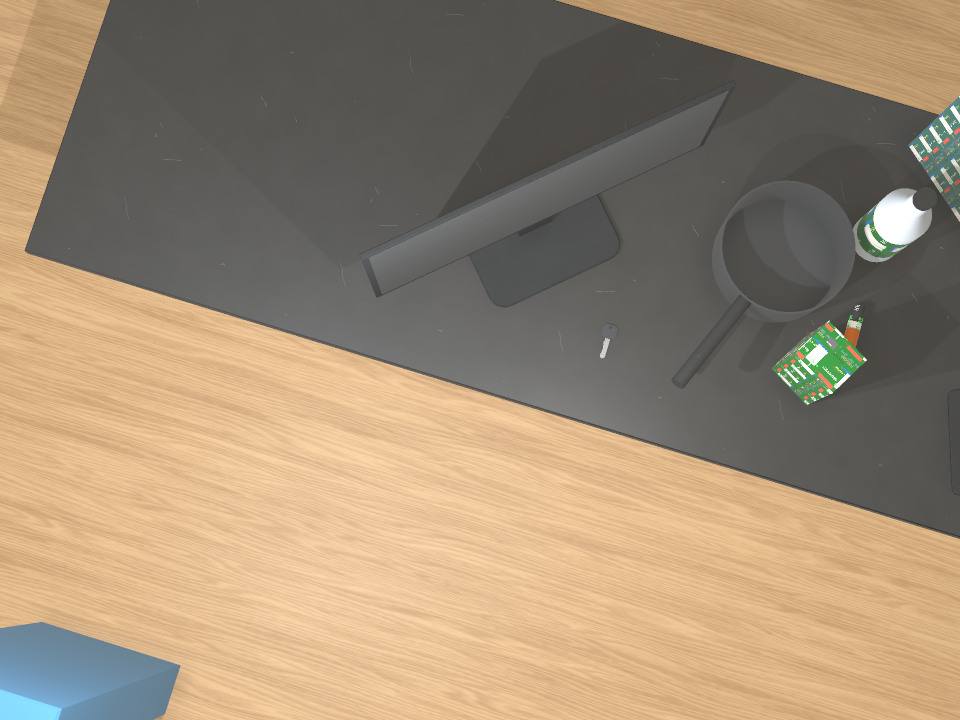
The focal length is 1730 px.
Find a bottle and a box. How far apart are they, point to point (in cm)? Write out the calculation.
Bottle: pixel (894, 223), depth ≈ 245.5 cm
Box: pixel (819, 363), depth ≈ 244.4 cm
Gap across the image ≈ 22.7 cm
Depth gap = 245.5 - 244.4 = 1.1 cm
Straight-line distance = sqrt(gap across the image^2 + depth gap^2) = sqrt(22.7^2 + 1.1^2) = 22.7 cm
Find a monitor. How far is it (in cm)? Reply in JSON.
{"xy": [533, 207], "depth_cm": 240.8}
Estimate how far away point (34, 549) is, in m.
3.339
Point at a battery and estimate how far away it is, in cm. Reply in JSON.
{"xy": [854, 323], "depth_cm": 262.8}
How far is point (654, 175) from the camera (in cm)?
267.5
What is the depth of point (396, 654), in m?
3.317
